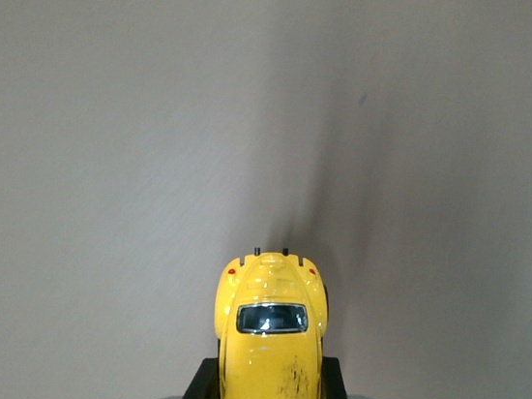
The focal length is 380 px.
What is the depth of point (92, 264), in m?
0.219
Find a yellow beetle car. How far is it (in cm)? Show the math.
Pixel: (272, 312)
Endpoints: (219, 356), (321, 356)
Size in pixels = 321 - 219 = 102 px
True size ≈ 3.9 cm
Depth = focal length * true size / size in pixels = 380 * 3.9 / 102 = 14.5 cm
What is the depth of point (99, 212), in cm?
21.5
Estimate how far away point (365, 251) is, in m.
0.228
